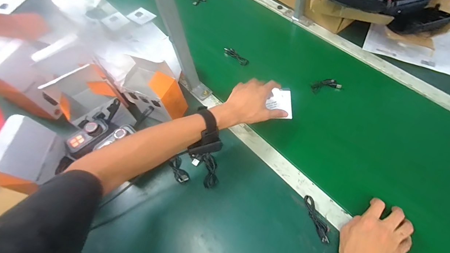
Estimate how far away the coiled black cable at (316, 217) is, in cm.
45.1
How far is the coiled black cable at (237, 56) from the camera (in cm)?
71.1
